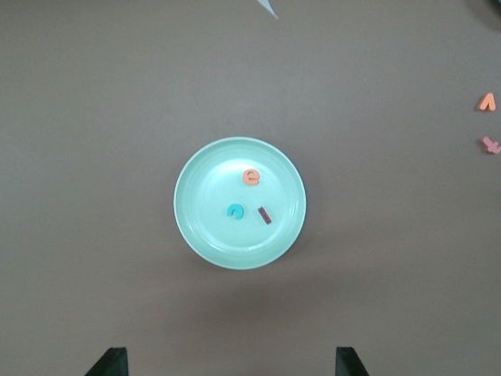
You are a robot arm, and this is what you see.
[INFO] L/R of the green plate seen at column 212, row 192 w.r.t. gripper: left
